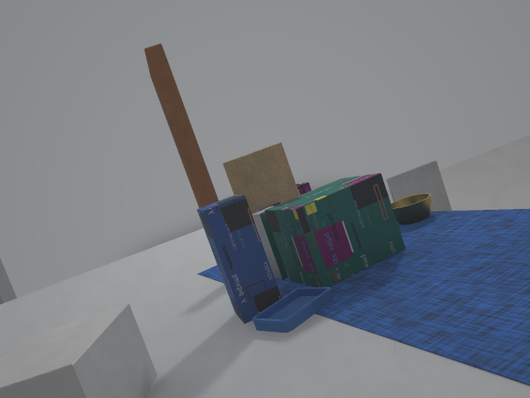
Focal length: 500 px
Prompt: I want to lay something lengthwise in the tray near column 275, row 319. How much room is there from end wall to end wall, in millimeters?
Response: 64mm

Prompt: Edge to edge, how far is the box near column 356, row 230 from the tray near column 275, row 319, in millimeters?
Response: 17mm

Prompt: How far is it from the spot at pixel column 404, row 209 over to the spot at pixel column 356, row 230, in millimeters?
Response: 140mm

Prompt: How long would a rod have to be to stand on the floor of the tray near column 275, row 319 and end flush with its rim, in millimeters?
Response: 8mm

